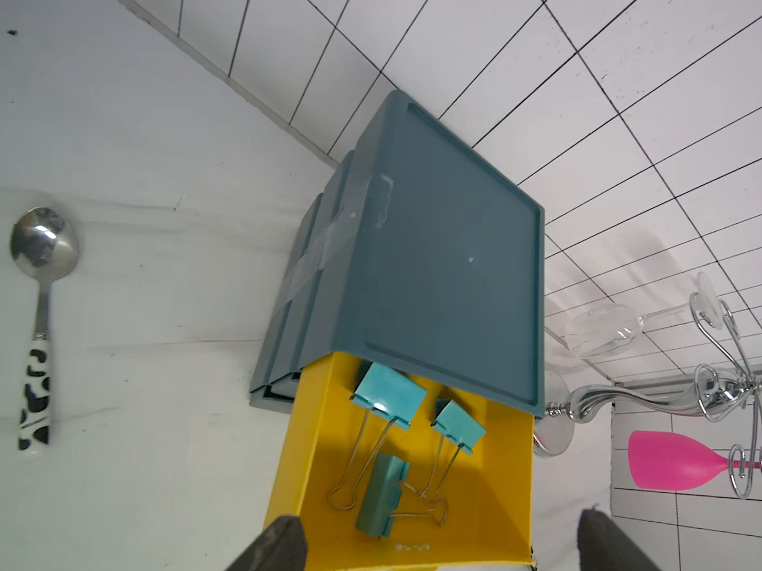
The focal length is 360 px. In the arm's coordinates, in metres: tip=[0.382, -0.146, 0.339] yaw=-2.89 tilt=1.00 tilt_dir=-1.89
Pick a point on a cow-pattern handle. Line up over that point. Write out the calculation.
Cow-pattern handle: at (35, 413)
Going straight down, the gripper lands at: (204, 473)
Error right in the image ≈ -0.117 m
Error up in the image ≈ 0.044 m
Image right, in the arm's axes = (cos(yaw), sin(yaw)) = (cos(-2.89), sin(-2.89)) = (-0.969, -0.249)
Image up, in the arm's axes = (-sin(yaw), cos(yaw)) = (0.249, -0.969)
Move = error right × image right + error up × image up = -0.117 × (-0.969, -0.249) + 0.044 × (0.249, -0.969) = (0.124, -0.014) m
Goal = tip + move = (0.382, -0.146) + (0.124, -0.014) = (0.506, -0.160) m
Distance to move = √(0.124² + (-0.014)²) = 0.125 m
Lined up before moving (within 0.02 m)? 0.125 ≥ 0.02, so no
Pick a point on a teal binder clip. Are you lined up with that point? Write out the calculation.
Teal binder clip: at (389, 396)
Going straight down, the gripper lands at: (204, 473)
Error right in the image ≈ 0.082 m
Error up in the image ≈ 0.054 m
Image right, in the arm's axes = (cos(yaw), sin(yaw)) = (cos(-2.89), sin(-2.89)) = (-0.969, -0.249)
Image up, in the arm's axes = (-sin(yaw), cos(yaw)) = (0.249, -0.969)
Move = error right × image right + error up × image up = 0.082 × (-0.969, -0.249) + 0.054 × (0.249, -0.969) = (-0.066, -0.073) m
Goal = tip + move = (0.382, -0.146) + (-0.066, -0.073) = (0.316, -0.219) m
Distance to move = √((-0.066)² + (-0.073)²) = 0.098 m
Lined up (within 0.02 m)? 0.098 ≥ 0.02, so no
